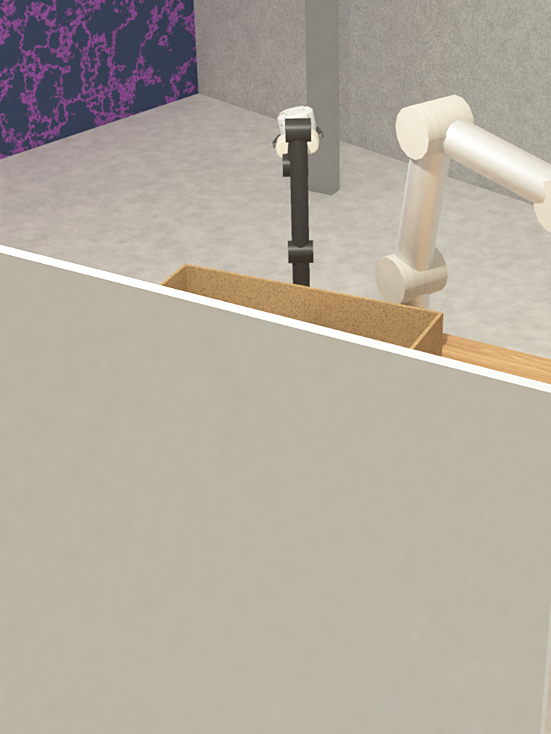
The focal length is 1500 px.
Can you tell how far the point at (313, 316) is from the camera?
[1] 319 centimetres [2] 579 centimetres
[1] 319 centimetres

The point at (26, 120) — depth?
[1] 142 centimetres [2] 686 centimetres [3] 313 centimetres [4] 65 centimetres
[2] 686 centimetres

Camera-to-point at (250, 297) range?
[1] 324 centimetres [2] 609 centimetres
[1] 324 centimetres

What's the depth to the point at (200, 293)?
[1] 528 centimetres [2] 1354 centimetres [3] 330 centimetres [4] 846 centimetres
[3] 330 centimetres

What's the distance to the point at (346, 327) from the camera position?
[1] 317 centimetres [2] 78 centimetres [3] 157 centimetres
[1] 317 centimetres

